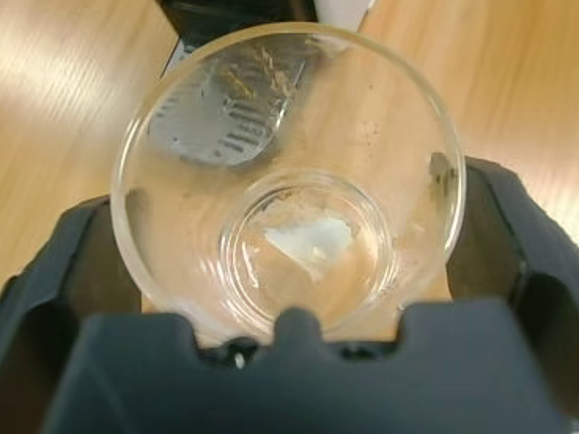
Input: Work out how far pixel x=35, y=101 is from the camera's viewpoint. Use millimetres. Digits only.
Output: 324
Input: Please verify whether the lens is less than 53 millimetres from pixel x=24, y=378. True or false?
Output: false
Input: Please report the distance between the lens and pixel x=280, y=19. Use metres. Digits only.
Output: 0.232
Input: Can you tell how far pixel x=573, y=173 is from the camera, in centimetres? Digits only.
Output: 24.2
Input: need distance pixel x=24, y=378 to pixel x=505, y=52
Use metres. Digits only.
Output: 0.283
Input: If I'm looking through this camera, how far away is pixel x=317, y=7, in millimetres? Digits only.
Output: 234
